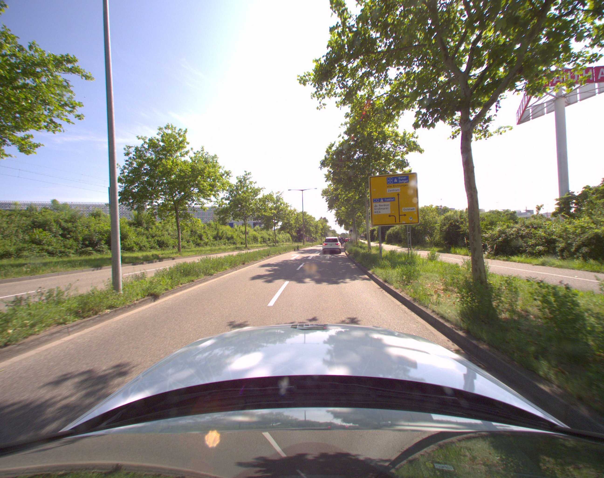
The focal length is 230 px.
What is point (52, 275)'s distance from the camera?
1023 cm

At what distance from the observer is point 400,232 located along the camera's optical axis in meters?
37.2

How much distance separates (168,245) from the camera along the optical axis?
114 ft

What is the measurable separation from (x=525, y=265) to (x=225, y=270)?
13477mm

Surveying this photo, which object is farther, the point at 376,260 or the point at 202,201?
the point at 202,201

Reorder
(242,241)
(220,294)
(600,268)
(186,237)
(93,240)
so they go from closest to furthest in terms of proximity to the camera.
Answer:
1. (220,294)
2. (600,268)
3. (93,240)
4. (186,237)
5. (242,241)

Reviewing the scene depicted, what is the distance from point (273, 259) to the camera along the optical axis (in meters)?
17.4

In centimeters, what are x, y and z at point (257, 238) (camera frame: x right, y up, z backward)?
(-1484, -20, -6867)

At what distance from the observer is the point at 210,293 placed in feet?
21.0

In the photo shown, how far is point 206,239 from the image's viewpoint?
1856 inches

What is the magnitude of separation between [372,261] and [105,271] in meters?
14.1

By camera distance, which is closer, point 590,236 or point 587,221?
point 590,236

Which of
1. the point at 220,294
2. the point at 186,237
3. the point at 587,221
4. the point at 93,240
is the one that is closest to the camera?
the point at 220,294

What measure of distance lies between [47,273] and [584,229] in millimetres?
24080

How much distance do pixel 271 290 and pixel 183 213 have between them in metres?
20.8

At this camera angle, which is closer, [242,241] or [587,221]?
[587,221]

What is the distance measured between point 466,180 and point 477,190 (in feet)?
1.19

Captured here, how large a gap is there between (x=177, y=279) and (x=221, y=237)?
48.0 metres

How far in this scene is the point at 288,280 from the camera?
27.8 feet

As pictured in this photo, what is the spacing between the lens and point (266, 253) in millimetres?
17259

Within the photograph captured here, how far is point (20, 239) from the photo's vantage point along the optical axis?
22494 millimetres

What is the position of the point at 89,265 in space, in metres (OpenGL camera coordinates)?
(-12.38, -1.57, -12.93)

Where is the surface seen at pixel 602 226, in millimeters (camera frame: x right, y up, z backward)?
(12448, 466, -9489)
